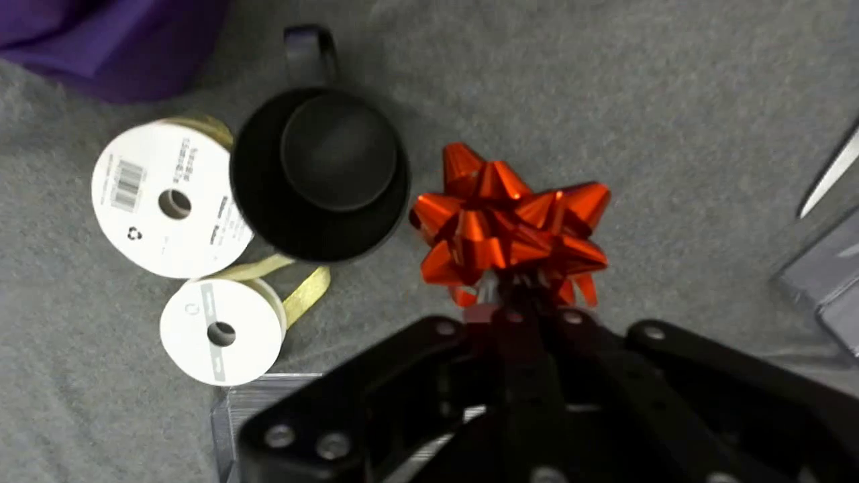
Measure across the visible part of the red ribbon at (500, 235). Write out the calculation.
Physical size ≈ 6.4 cm
Edges: (411, 210), (606, 266)
Apparent size = √((606 - 411)² + (266 - 210)²) = 203 px
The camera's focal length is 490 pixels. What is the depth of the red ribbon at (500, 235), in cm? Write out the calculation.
Depth = focal length · physical size / apparent size = 490 · 6.4 / 203 = 15.4 cm
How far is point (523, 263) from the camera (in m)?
0.151
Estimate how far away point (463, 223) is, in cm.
15.1
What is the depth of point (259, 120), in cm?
23.7
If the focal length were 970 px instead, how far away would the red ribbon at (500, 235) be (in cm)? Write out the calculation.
Depth = focal length · physical size / apparent size = 970 · 6.4 / 203 = 30.6 cm
